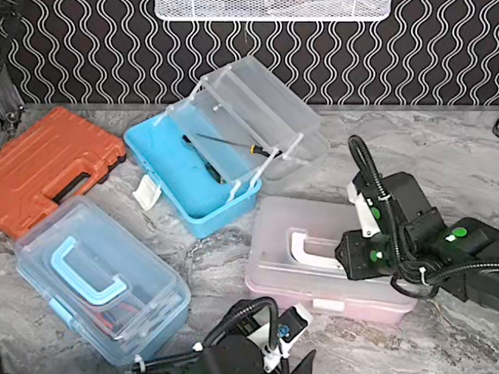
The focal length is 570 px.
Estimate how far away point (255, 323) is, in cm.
75.2
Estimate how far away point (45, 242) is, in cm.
88.8
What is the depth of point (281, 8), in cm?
91.6
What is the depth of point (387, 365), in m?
0.884
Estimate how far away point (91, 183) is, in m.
1.058
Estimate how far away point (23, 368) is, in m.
0.877
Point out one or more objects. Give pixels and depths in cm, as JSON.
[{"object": "thin yellow screwdriver", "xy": [254, 149], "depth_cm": 104.2}, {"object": "red tool case", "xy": [71, 154], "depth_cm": 107.8}, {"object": "black green screwdriver", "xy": [190, 143], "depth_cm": 106.0}]
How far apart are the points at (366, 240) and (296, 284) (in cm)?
16.9
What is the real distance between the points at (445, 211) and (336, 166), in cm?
22.3
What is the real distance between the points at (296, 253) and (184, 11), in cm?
42.6
